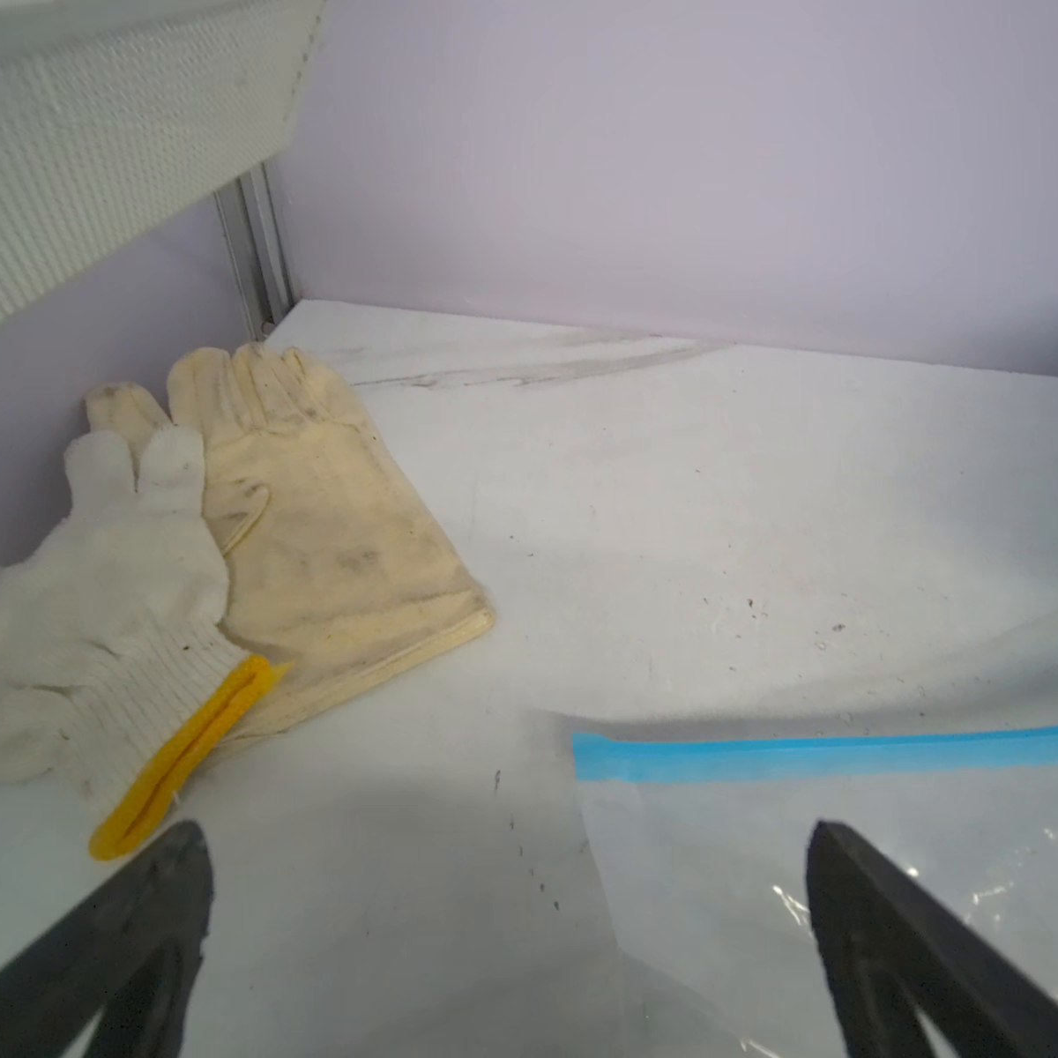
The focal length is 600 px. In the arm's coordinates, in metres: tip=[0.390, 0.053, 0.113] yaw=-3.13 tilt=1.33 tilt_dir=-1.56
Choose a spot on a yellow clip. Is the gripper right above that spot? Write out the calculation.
Yellow clip: pixel (183, 761)
Where the gripper would land: (507, 1026)
Error right in the image: about -0.099 m
Error up in the image: about 0.057 m
Image right, in the arm's axes = (cos(yaw), sin(yaw)) = (cos(-3.13), sin(-3.13)) = (-1.000, -0.012)
Image up, in the arm's axes = (-sin(yaw), cos(yaw)) = (0.012, -1.000)
Move = error right * image right + error up * image up = -0.099 * (-1.000, -0.012) + 0.057 * (0.012, -1.000) = (0.100, -0.056) m
Target = tip + move = (0.390, 0.053) + (0.100, -0.056) = (0.490, -0.003) m
Distance to move = sqrt(0.100^2 + (-0.056)^2) = 0.115 m
Lined up (within 0.02 m)? 0.115 >= 0.02, so no
